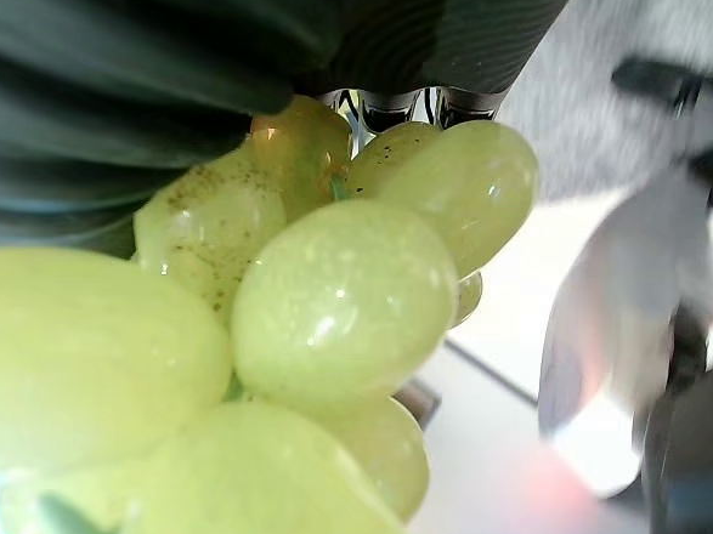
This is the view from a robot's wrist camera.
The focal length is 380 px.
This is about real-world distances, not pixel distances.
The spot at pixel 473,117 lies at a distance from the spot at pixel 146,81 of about 80 millimeters.
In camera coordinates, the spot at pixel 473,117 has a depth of 102 millimeters.
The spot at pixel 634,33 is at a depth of 633 millimeters.
